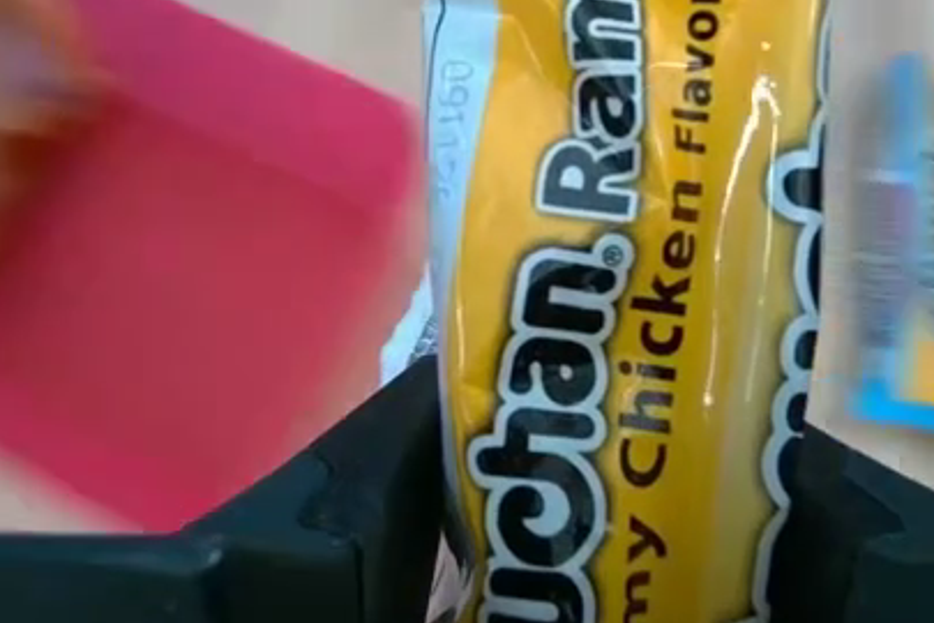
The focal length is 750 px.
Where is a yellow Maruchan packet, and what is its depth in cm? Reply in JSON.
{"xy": [626, 21], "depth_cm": 6.5}
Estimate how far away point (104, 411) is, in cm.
23.9
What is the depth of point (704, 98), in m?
0.064
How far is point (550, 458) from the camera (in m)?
0.064
